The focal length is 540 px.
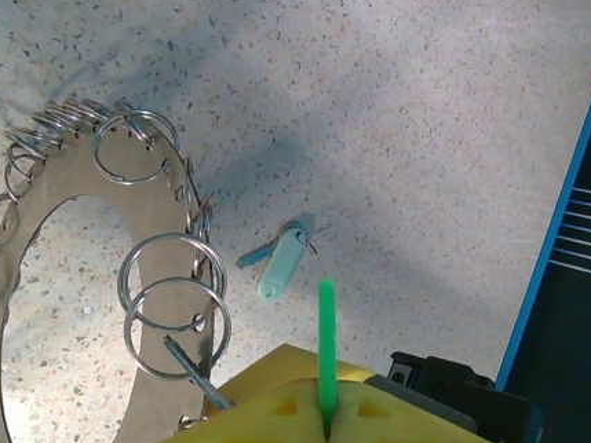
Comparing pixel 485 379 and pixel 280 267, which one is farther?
pixel 280 267

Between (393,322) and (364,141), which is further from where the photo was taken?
(393,322)

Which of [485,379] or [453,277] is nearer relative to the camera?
[485,379]

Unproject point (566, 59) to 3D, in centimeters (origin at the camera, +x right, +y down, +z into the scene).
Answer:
(31.6, -18.8, 60.4)

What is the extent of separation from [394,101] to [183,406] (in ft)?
0.981

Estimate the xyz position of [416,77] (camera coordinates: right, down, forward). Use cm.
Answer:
(9.1, -10.8, 39.6)

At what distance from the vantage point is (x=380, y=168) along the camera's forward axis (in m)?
0.387

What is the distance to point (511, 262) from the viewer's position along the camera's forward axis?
613 mm

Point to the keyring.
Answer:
[53, 326]

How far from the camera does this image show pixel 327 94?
0.330m

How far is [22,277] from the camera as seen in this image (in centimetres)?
22.5

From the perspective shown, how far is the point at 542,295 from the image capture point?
0.723m

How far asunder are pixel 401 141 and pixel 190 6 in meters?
0.200

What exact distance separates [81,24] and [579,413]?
69.5cm

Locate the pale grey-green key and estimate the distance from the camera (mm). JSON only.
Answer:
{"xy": [280, 260], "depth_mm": 328}

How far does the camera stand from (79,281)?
9.57 inches

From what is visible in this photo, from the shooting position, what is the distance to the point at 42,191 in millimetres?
211

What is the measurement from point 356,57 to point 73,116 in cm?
19.0

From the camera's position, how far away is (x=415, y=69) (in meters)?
0.392
